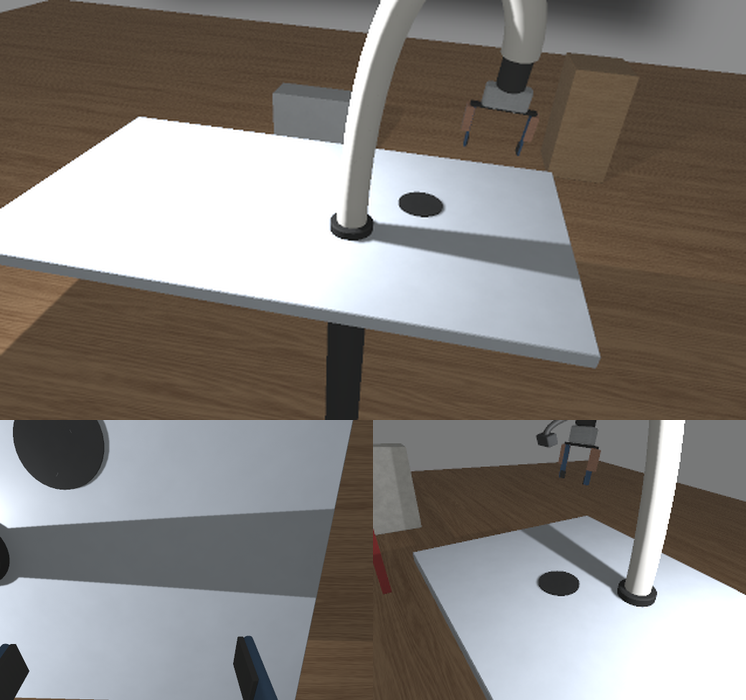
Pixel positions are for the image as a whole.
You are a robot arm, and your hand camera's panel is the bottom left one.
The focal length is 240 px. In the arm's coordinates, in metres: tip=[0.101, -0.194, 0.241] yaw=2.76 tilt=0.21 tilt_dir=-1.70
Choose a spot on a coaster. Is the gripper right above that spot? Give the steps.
Coaster: at (58, 439)
Spot straight below the gripper: (164, 541)
Gap right in the picture ≈ -0.114 m
Gap up in the picture ≈ 0.118 m
Picture right, in the arm's axes = (cos(yaw), sin(yaw)) = (cos(2.76), sin(2.76)) = (-0.928, 0.372)
Picture up, in the arm's axes = (-sin(yaw), cos(yaw)) = (-0.372, -0.928)
Move = gap right * picture right + gap up * picture up = -0.114 * (-0.928, 0.372) + 0.118 * (-0.372, -0.928) = (0.062, -0.152) m
Goal = tip + move = (0.101, -0.194) + (0.062, -0.152) = (0.163, -0.346) m
Length of the move = sqrt(0.062^2 + (-0.152)^2) = 0.164 m
Lined up (within 0.02 m)? 0.164 >= 0.02, so no
